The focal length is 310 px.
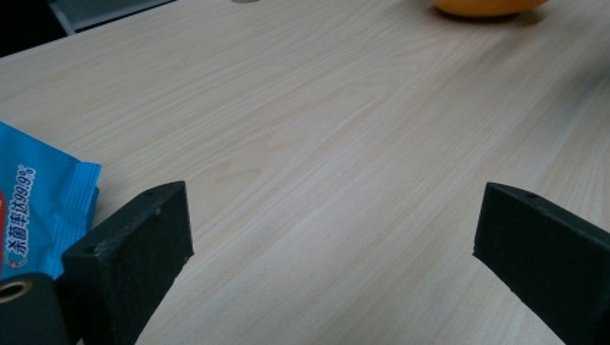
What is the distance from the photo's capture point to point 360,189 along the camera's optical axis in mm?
185

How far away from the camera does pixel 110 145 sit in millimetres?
229

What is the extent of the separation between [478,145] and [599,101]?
0.351ft

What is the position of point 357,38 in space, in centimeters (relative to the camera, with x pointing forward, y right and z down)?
(32.1, 5.4, -13.9)

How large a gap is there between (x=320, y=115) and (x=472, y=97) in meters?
0.12

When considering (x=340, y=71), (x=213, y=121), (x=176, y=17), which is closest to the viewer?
(x=213, y=121)

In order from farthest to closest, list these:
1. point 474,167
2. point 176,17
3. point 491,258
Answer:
1. point 176,17
2. point 474,167
3. point 491,258

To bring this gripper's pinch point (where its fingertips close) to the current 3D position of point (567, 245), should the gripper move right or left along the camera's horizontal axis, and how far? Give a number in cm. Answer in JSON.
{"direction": "right", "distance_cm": 4.7}

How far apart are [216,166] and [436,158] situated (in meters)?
0.14

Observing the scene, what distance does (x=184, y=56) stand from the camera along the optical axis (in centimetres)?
32.1

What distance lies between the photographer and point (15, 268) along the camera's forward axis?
11.5 centimetres

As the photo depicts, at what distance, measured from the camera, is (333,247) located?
0.523 feet

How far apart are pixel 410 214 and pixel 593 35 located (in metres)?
0.29

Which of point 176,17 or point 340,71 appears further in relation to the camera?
point 176,17

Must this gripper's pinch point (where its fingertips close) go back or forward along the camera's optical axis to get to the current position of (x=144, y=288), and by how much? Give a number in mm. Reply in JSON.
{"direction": "back", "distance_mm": 45}

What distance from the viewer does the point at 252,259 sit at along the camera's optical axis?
0.16 metres

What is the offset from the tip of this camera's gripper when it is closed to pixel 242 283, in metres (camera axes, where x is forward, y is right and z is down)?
(0.036, -0.040, 0.046)

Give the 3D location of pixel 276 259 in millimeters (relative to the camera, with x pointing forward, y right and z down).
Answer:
(157, -14, 44)

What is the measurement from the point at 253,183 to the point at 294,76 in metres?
0.13

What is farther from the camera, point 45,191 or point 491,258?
point 45,191

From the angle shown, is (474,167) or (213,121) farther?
(213,121)

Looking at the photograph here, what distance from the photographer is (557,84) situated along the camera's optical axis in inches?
9.50

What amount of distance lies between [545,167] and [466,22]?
0.701 feet

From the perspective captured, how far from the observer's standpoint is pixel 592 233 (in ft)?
0.21

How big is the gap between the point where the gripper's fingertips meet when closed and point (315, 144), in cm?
10.4

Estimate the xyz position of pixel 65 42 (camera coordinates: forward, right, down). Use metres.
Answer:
(0.374, -0.289, -0.158)

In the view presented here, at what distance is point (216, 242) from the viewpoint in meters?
0.17
